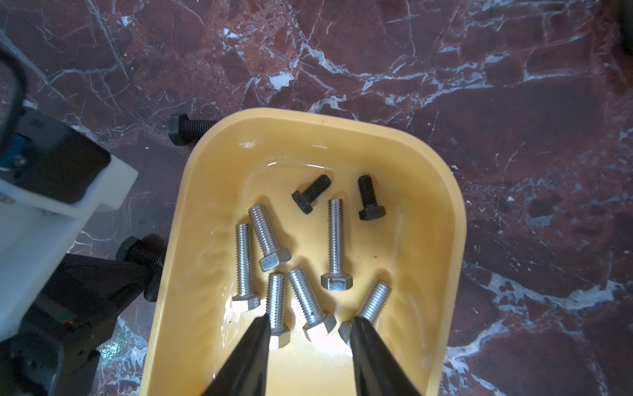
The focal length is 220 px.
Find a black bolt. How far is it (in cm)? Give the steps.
Position in the image: (304, 198)
Edges: (298, 206), (329, 178)
Size in pixels = sqrt((329 - 298)^2 + (206 - 178)^2) = 42 px
Actual size: about 3.3 cm
Depth = focal length * actual size / size in pixels = 220 * 3.3 / 42 = 17.3 cm
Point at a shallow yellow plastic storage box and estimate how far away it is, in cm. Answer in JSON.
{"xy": [264, 151], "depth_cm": 18.0}
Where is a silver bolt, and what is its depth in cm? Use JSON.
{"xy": [337, 281], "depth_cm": 16.6}
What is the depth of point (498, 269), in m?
0.173
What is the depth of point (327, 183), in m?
0.181
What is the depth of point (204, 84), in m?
0.210
